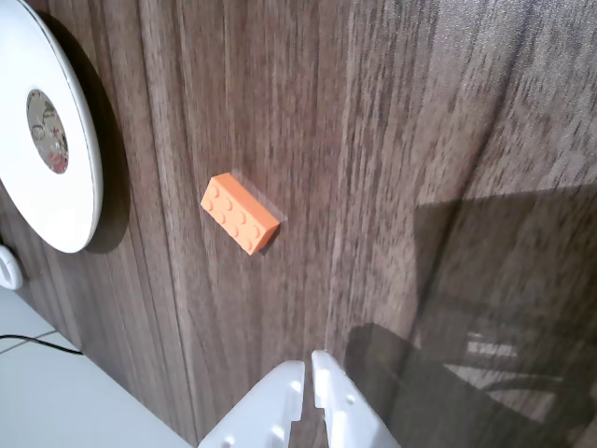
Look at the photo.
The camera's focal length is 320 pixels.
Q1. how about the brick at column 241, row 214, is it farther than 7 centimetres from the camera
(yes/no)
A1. yes

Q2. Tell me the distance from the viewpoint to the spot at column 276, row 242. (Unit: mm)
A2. 146 millimetres

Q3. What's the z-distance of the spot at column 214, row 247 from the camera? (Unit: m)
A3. 0.174 metres

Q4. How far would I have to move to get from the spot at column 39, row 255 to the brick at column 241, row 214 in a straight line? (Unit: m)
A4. 0.338 metres

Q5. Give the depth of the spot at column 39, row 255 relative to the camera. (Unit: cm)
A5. 36.5 centimetres

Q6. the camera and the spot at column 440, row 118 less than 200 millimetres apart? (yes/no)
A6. yes

